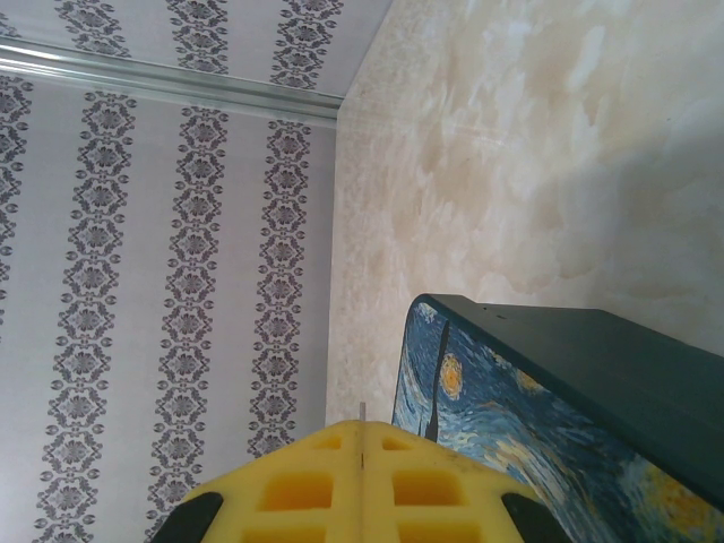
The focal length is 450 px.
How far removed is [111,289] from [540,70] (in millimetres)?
626

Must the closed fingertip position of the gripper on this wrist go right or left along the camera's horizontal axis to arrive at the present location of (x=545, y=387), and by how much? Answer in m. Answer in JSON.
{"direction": "right", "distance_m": 0.035}

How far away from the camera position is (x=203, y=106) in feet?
2.29

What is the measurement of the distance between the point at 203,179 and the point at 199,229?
79 mm

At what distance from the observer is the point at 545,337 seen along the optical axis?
0.349 feet

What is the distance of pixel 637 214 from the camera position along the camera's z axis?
15.8cm

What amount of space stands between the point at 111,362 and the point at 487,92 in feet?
2.00

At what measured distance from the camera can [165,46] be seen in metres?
0.61

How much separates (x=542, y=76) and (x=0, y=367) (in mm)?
718

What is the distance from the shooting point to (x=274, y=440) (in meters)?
0.68

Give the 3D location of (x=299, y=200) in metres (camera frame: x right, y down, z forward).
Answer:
(-0.103, -0.123, 0.727)

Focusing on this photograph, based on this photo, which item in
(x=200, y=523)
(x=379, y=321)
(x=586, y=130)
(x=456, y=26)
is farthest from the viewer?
(x=379, y=321)

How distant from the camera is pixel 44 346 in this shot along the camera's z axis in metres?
0.61

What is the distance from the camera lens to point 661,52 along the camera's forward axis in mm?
152

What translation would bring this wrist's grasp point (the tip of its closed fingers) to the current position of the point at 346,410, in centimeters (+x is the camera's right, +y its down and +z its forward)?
(-1.9, 12.2, 43.1)

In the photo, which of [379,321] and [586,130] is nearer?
[586,130]

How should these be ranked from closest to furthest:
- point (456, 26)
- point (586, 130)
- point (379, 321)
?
1. point (586, 130)
2. point (456, 26)
3. point (379, 321)

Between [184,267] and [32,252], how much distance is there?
202 mm

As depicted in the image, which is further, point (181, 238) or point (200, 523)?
point (181, 238)

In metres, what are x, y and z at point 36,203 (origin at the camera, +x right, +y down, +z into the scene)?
(-0.460, -0.103, 0.621)

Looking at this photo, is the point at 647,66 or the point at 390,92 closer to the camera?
the point at 647,66

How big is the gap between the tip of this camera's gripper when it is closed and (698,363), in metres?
0.09

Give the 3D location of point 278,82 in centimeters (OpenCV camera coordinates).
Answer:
(-13.0, -30.4, 69.3)

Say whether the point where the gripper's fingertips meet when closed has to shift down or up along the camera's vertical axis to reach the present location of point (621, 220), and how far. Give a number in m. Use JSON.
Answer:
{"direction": "up", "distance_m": 0.056}

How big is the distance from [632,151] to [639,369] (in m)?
0.09

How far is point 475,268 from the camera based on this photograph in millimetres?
264

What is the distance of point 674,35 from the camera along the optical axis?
14.8 cm
